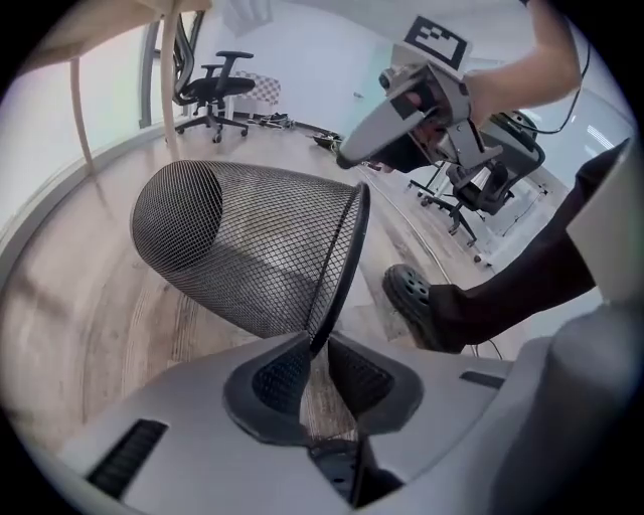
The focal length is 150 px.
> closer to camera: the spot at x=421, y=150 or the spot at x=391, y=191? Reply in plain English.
The spot at x=421, y=150, by the look of it.
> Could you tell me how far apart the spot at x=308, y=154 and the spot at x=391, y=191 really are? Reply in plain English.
It's about 716 mm.
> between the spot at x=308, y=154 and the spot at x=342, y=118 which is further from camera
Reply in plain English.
Farther: the spot at x=342, y=118
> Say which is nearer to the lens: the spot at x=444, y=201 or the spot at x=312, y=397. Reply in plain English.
the spot at x=312, y=397
